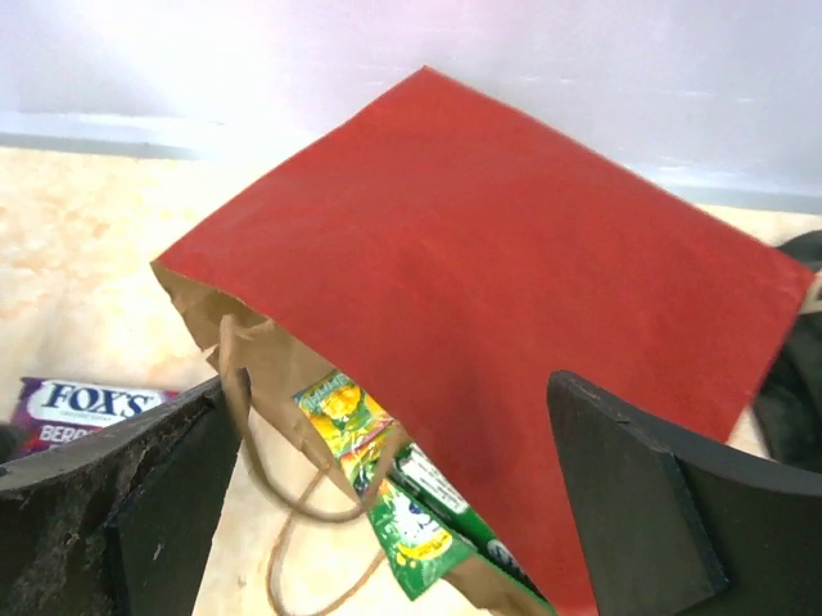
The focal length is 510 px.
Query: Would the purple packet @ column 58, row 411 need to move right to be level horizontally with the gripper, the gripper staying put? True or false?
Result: True
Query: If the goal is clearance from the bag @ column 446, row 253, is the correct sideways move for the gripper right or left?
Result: Left
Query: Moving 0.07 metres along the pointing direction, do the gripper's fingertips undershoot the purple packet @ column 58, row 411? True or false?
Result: True
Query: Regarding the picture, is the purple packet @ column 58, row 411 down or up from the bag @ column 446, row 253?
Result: Down
